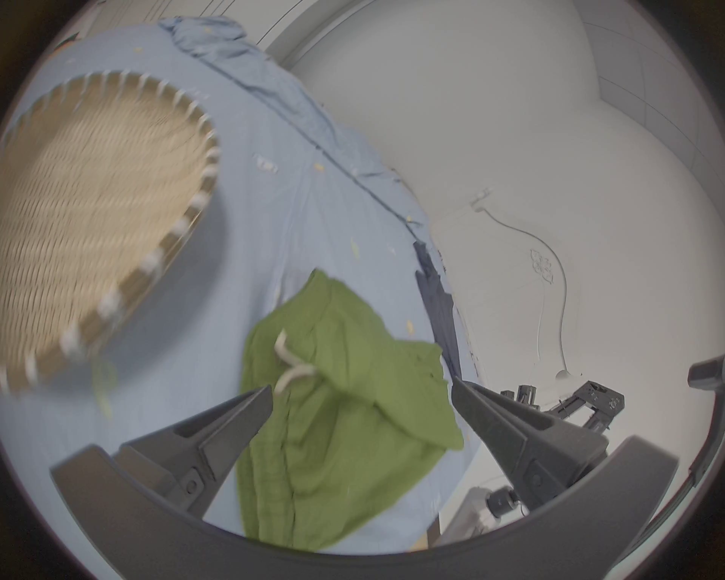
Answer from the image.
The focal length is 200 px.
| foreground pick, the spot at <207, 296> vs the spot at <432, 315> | the spot at <207, 296> |
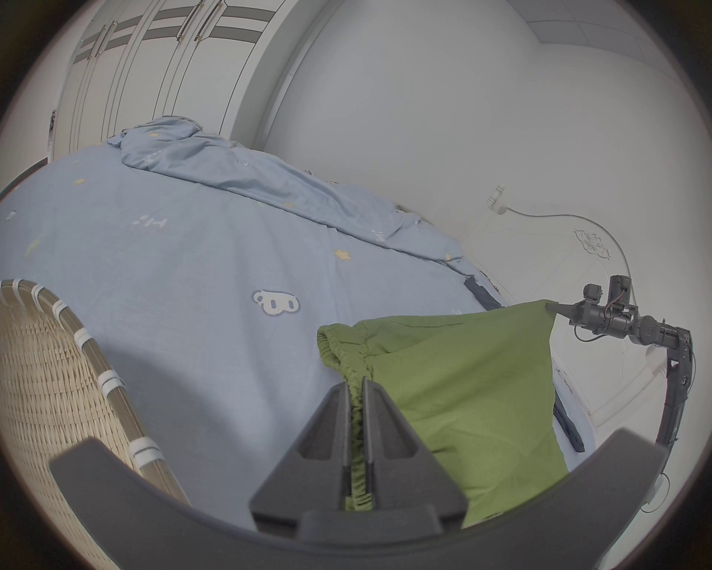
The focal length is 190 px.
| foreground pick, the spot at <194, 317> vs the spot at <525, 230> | the spot at <194, 317> |
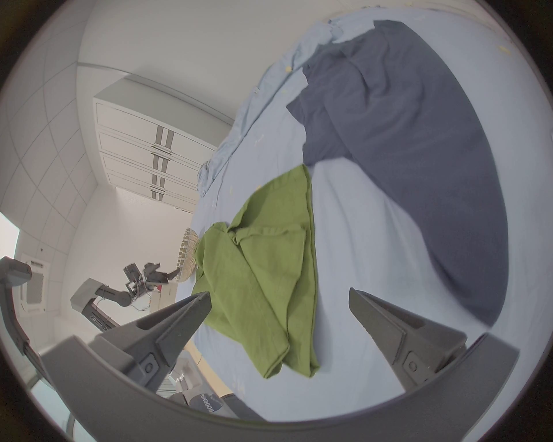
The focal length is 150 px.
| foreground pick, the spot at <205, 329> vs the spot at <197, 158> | the spot at <205, 329> |
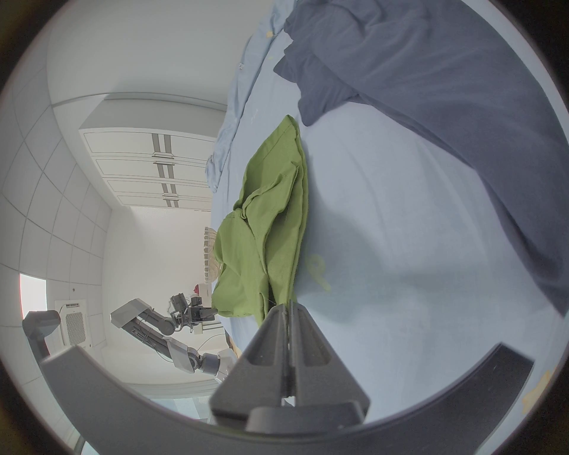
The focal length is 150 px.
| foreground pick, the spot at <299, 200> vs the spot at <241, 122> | the spot at <299, 200> |
